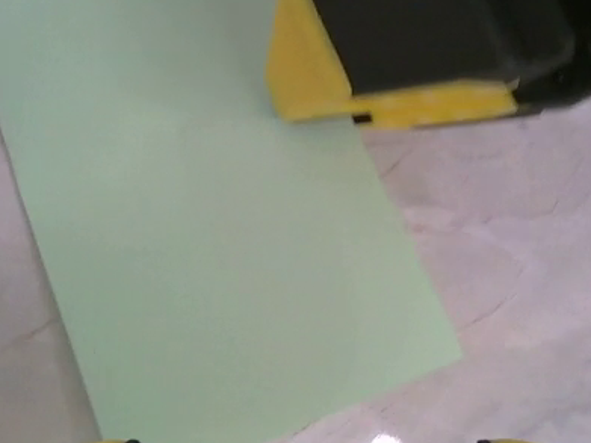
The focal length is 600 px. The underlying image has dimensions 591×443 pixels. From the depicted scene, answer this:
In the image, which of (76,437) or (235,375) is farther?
(235,375)

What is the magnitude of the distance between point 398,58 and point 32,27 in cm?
11.3

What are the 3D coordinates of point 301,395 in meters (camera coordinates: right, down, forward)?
(0.002, 0.055, 0.185)

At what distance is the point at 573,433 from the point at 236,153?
167 mm

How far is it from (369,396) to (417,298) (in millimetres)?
39

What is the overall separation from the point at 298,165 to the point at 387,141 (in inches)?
1.53

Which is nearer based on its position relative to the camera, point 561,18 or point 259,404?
point 561,18

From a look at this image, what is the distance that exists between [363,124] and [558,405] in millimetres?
135

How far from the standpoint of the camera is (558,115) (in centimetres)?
26.1

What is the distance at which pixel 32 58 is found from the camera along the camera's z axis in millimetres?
176

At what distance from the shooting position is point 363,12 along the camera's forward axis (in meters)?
0.133

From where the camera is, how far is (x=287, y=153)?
202 millimetres

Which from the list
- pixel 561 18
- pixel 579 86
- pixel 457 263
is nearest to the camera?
pixel 561 18

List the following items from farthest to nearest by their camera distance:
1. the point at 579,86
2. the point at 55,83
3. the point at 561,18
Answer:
the point at 55,83 > the point at 579,86 > the point at 561,18

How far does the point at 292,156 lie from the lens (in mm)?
203

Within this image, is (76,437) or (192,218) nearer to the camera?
(76,437)

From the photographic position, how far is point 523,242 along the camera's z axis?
0.236m

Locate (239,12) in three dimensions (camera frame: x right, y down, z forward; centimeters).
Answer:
(-1.9, -7.2, 20.8)

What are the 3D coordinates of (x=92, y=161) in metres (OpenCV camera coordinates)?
(-0.060, -0.018, 0.176)

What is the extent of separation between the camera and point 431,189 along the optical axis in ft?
0.734

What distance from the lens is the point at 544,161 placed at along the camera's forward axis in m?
0.251

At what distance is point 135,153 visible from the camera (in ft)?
0.596

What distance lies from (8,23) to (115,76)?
3.3 cm
